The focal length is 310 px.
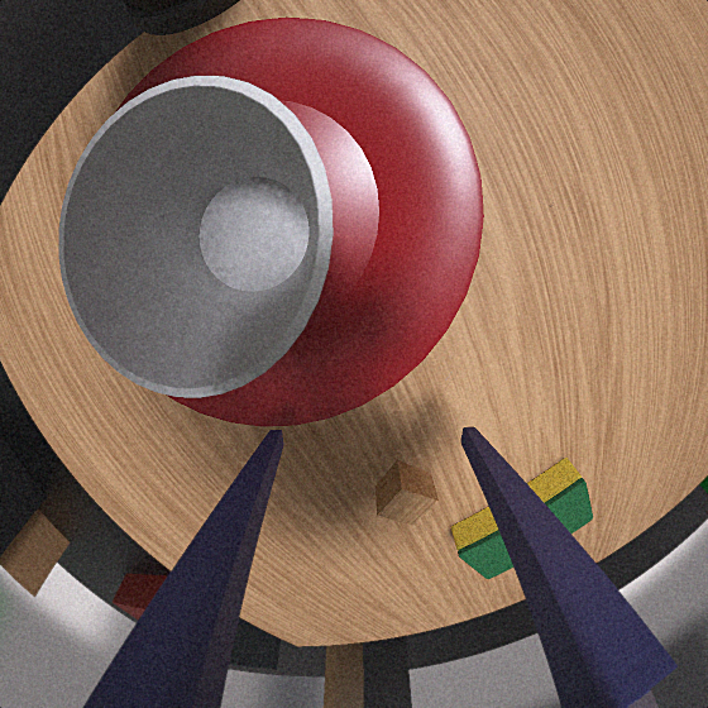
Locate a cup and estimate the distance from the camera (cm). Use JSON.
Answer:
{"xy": [196, 235], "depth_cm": 13.0}

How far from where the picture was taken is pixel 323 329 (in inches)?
5.98

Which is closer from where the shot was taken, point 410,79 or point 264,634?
point 410,79

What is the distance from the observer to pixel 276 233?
0.434 feet

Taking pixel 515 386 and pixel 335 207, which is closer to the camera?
pixel 335 207

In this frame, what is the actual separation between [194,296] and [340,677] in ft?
6.67

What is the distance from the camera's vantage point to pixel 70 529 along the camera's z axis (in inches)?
55.25

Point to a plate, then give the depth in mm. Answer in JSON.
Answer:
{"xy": [379, 210], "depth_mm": 132}

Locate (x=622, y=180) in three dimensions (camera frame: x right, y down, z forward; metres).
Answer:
(0.166, -0.108, 0.119)

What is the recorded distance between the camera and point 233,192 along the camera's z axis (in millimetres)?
125

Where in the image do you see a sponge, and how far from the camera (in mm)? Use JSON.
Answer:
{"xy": [553, 491], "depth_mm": 178}

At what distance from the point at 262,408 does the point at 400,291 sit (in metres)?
0.09

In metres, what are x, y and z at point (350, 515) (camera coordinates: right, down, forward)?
(-0.002, 0.120, 0.210)

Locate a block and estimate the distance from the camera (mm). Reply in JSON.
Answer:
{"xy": [405, 493], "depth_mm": 165}

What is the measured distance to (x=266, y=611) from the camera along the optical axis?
0.972 ft

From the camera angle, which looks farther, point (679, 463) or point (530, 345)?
point (679, 463)

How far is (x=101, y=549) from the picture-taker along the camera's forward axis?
1443 mm

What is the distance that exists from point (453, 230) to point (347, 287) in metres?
0.06

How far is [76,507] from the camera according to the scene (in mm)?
1258

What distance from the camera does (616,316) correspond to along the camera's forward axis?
152 mm

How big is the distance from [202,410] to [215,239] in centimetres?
9.2
